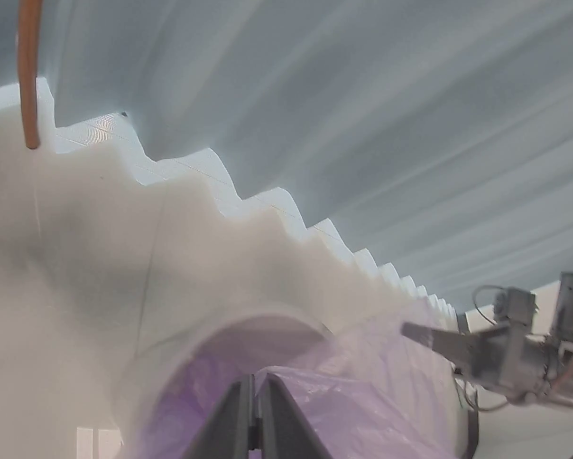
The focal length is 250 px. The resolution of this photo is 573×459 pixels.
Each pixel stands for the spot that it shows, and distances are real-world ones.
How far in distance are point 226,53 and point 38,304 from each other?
0.409m

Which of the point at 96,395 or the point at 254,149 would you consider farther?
the point at 254,149

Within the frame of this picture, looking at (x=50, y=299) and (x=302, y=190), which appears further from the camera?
(x=302, y=190)

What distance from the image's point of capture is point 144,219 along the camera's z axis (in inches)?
14.85

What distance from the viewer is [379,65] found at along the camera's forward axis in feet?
1.021

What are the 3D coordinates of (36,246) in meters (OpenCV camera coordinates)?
(-0.346, 0.017, 0.237)

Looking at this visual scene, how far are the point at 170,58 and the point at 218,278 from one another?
369 millimetres

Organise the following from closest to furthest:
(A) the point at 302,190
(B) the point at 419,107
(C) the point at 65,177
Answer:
(C) the point at 65,177
(B) the point at 419,107
(A) the point at 302,190

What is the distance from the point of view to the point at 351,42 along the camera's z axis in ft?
1.019

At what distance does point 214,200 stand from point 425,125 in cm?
44.4

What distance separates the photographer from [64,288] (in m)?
0.247

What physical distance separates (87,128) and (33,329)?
368mm

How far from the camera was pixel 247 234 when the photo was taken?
0.528 m

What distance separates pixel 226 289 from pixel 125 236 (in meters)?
0.201

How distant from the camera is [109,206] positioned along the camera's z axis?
0.340 m

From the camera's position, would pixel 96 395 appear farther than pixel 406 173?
No

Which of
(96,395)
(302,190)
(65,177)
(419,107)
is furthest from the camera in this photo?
(302,190)

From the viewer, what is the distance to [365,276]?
845 mm

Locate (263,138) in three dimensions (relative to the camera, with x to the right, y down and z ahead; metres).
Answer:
(-0.039, -0.169, 0.442)

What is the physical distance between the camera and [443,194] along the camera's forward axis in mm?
559

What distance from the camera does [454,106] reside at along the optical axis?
389 mm

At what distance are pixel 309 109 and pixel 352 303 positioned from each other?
21.98 inches

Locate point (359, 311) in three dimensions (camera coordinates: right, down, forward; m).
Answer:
(0.231, 0.250, 0.737)
